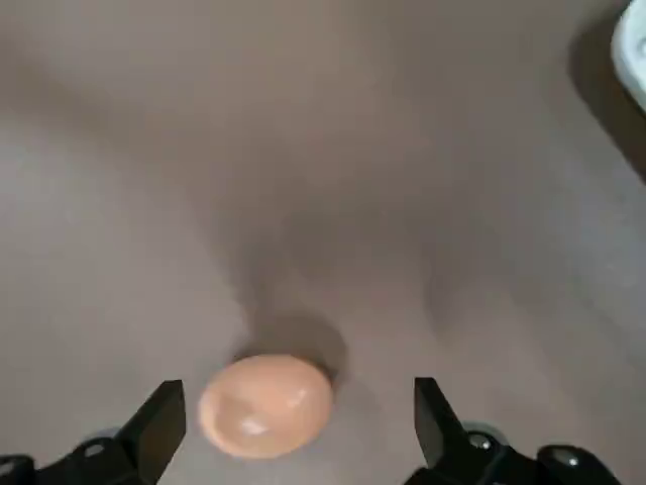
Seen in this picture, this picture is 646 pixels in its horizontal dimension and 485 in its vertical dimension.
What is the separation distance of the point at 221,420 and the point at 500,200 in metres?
0.164

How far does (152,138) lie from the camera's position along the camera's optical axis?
20.8 cm

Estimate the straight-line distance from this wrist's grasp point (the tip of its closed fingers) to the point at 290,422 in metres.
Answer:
0.023

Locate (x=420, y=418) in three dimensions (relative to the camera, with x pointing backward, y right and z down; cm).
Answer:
(-12.9, 3.2, 5.8)

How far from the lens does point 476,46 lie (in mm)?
200

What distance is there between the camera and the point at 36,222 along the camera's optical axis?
0.209 meters

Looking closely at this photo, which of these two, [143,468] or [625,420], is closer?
[143,468]

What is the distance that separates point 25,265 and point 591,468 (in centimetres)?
25.4

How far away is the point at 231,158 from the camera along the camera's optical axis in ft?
0.671

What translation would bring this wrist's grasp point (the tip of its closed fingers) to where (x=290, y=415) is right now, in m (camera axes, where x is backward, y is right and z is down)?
(-0.009, -0.006, 0.018)

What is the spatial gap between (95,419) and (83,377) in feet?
0.073

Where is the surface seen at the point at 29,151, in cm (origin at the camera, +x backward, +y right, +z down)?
(-21.3, -16.2, -5.1)

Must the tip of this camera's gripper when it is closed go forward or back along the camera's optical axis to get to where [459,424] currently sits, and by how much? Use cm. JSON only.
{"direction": "back", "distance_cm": 4.9}

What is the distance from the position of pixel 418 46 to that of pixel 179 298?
179 mm

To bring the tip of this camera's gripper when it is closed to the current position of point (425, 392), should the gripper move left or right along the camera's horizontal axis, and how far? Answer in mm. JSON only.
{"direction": "right", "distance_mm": 41}

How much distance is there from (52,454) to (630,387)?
283 millimetres

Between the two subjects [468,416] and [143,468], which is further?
[468,416]

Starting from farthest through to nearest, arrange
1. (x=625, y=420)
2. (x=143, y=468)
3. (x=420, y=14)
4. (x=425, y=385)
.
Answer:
(x=420, y=14), (x=625, y=420), (x=425, y=385), (x=143, y=468)

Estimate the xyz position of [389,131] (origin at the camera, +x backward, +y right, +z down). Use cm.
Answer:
(-19.9, 3.3, -5.7)

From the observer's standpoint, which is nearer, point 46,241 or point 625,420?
point 625,420

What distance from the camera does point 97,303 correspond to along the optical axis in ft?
0.666

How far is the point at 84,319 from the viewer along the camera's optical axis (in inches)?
7.98

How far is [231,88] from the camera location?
20.8 cm

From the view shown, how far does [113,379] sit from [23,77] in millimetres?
175

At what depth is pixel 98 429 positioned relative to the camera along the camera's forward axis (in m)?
0.197

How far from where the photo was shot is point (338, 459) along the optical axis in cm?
18.7

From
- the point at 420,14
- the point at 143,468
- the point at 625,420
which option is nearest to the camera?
the point at 143,468
